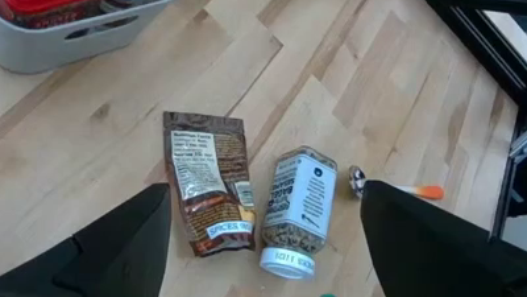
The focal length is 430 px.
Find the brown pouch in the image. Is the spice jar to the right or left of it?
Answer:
right
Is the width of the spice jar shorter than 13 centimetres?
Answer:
Yes.
